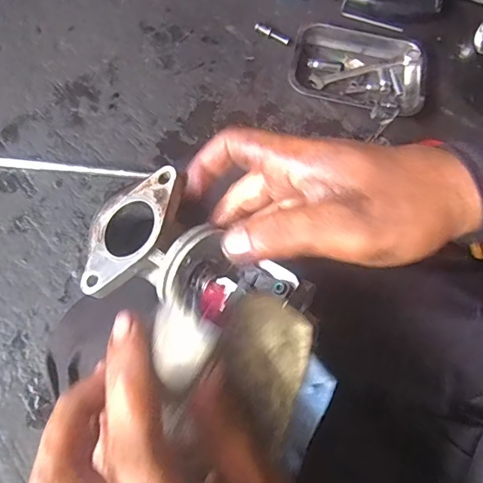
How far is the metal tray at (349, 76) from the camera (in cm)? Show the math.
Edge pixels: (291, 57), (424, 84)
True span ~ 26.7 cm
Span in pixels = sqrt((424 - 291)**2 + (84 - 57)**2) = 136 px
Focal length ~ 450 px
Distance from the camera = focal length * true span / span in pixels = 450 * 26.7 / 136 = 88.3 cm
